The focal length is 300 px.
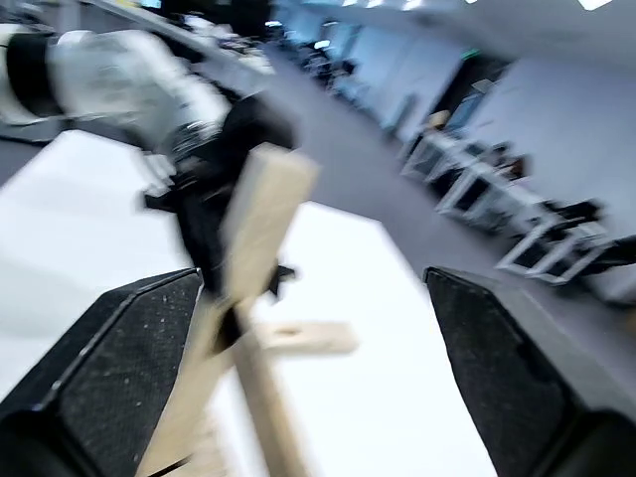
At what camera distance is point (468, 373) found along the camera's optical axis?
75 mm

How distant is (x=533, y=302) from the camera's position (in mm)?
65

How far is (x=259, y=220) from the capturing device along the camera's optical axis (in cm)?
16.3

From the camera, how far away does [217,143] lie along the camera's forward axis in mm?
196

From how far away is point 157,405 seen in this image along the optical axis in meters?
0.073

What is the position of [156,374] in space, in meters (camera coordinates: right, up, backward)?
(-0.038, -0.028, -0.073)

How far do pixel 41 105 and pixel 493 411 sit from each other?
368mm

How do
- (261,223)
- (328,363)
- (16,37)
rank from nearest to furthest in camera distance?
(261,223) → (16,37) → (328,363)

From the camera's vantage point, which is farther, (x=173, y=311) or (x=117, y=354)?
(x=173, y=311)

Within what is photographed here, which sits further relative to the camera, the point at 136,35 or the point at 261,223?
the point at 136,35

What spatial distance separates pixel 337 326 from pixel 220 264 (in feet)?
0.859

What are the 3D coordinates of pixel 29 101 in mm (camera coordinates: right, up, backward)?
(-238, 131, -249)

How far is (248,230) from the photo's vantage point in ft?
0.532

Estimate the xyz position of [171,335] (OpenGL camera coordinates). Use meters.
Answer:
(-0.038, -0.021, -0.080)

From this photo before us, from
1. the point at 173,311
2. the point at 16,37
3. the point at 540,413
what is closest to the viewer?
the point at 540,413

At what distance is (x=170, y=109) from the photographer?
0.786 ft

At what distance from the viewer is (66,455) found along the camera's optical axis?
0.160 ft

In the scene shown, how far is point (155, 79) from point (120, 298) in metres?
0.244

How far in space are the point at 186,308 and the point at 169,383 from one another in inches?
0.79

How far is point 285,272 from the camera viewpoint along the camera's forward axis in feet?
0.774

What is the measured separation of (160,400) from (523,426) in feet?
0.260

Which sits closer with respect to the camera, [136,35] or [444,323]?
[444,323]
